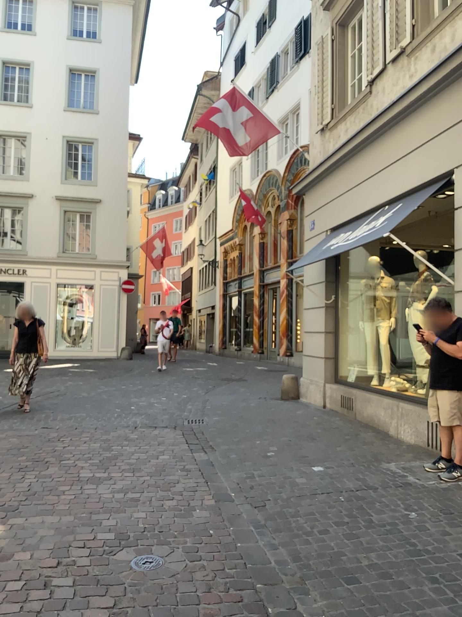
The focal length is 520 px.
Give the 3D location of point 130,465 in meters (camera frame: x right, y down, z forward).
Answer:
(-0.92, 1.42, 4.66)

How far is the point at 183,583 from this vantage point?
2664mm

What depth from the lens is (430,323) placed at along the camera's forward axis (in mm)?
4605

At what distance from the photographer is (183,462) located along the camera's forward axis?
15.8 feet

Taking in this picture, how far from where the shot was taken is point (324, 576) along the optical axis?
2793 mm

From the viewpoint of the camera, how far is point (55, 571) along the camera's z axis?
2717 millimetres

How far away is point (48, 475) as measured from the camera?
4.31 metres

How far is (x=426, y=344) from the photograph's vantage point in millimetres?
4723

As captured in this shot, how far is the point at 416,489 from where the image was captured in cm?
408

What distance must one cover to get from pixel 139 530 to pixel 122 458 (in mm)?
1670

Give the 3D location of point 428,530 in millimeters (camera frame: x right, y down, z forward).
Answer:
(1268, 1441, 3344)

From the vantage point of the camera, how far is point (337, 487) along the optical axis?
417cm

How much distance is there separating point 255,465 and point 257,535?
1.49 metres

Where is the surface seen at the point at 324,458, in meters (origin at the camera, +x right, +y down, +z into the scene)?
(0.89, 1.45, 4.98)
